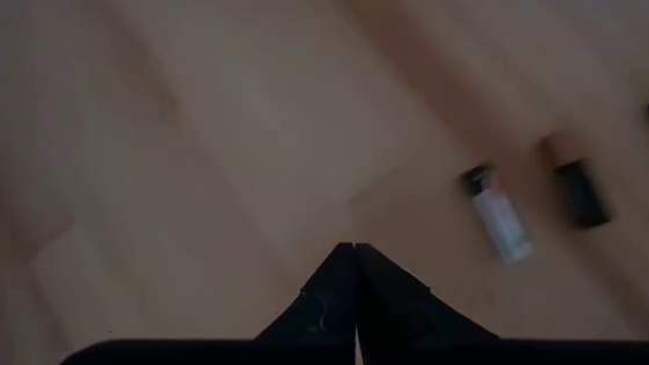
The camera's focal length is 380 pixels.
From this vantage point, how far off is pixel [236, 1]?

22.9 centimetres

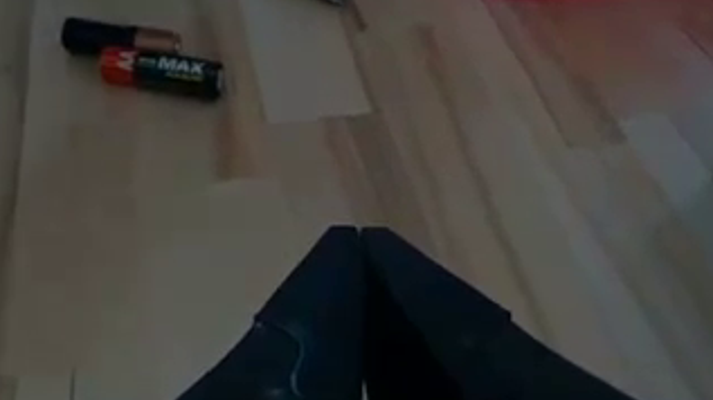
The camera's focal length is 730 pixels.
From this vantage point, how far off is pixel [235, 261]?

23.7 centimetres

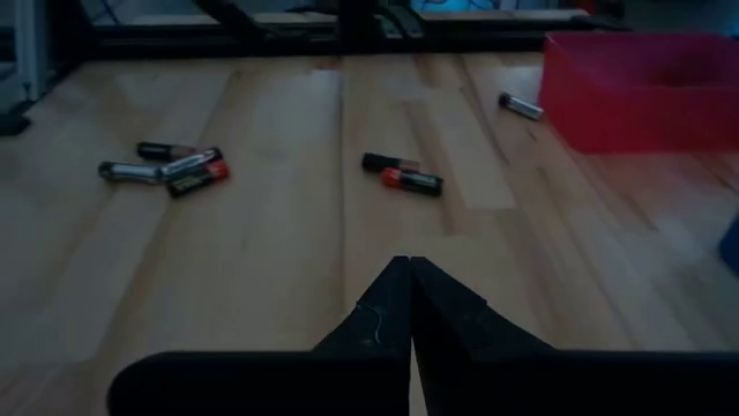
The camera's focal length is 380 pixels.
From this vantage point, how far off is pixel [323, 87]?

43.6 centimetres

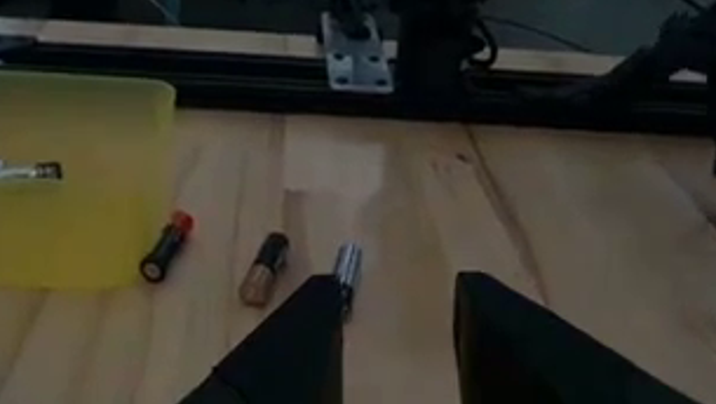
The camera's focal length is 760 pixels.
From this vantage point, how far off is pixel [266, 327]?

8.7 centimetres

